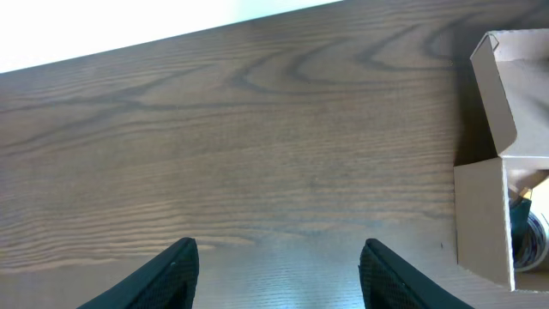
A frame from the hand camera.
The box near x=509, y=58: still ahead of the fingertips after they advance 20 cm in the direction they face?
yes
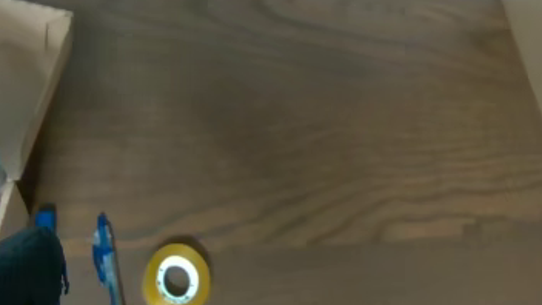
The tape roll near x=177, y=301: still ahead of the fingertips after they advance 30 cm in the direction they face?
no
